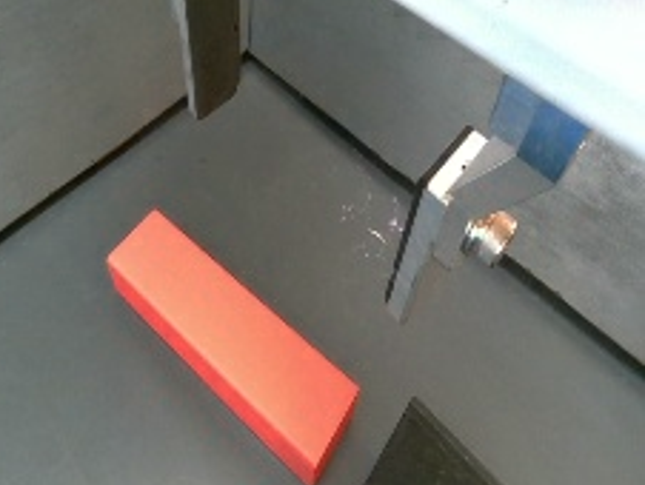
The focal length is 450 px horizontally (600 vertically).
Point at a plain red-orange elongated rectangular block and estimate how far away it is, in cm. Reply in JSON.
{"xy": [275, 380], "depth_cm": 22.7}
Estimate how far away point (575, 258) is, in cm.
26.7
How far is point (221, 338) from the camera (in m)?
0.238
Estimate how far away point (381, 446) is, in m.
0.237
